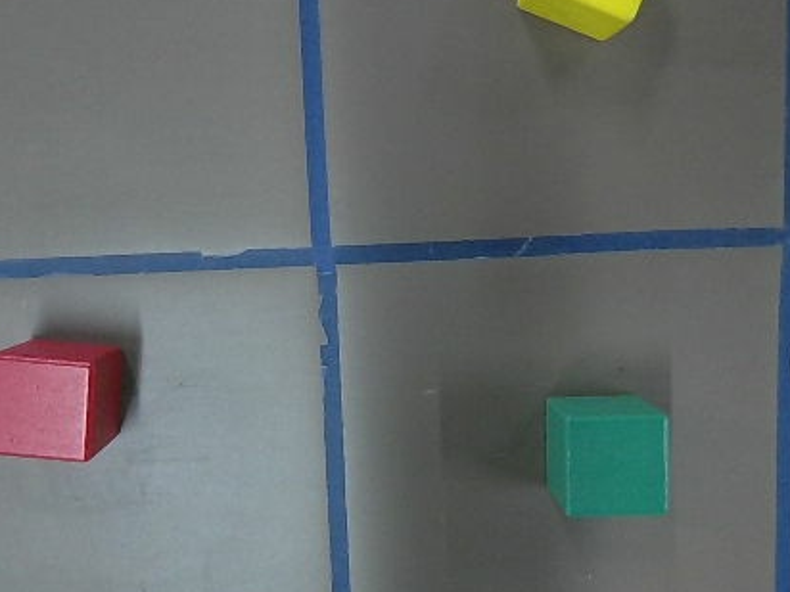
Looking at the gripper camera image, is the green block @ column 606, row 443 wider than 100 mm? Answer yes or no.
no
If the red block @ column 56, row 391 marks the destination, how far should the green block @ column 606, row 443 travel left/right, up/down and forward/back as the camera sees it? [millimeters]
260 mm to the left, 25 mm up, 6 mm back
